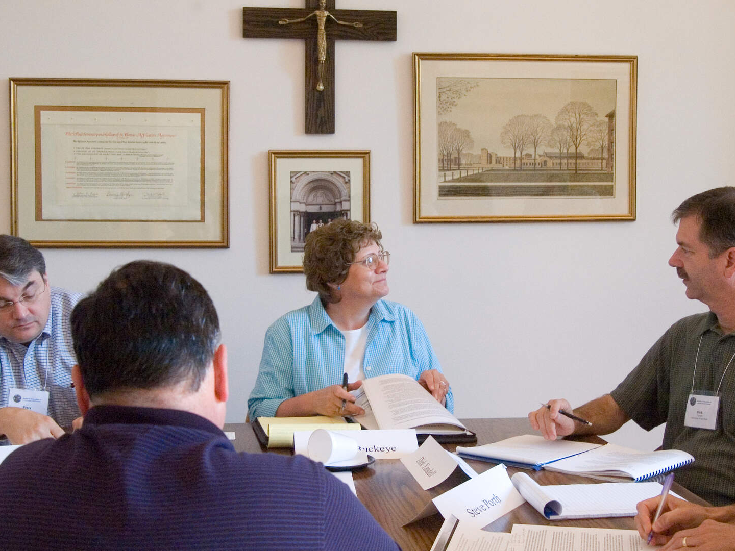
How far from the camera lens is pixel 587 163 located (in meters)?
3.64

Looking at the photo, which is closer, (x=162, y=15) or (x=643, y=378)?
(x=643, y=378)

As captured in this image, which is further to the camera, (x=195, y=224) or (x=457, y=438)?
(x=195, y=224)

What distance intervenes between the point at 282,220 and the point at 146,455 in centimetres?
255

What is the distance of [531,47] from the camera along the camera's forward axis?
3.60 m

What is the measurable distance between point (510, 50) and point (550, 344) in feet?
4.60

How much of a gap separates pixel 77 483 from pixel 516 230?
9.55ft

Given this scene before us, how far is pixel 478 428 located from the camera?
2.32 meters

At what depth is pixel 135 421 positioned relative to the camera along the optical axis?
1.04 m

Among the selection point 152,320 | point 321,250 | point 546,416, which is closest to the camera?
point 152,320

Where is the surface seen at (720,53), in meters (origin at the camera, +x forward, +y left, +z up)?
(3.69, -1.69, 1.06)

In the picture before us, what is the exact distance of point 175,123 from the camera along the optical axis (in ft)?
11.2

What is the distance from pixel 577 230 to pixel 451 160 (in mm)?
689

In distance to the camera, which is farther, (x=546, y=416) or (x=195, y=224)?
(x=195, y=224)

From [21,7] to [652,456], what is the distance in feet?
10.1

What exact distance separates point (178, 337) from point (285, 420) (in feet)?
3.86

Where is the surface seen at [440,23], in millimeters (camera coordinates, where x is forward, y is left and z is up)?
(3536, -336, 1157)

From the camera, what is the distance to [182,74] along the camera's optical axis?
342 cm

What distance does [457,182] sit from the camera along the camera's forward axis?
357cm

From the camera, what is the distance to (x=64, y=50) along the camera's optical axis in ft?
11.0

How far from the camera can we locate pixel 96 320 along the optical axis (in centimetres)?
108

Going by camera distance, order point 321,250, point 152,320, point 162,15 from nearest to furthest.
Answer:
point 152,320
point 321,250
point 162,15

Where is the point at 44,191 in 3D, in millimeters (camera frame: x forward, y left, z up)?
(3381, 1419, 371)
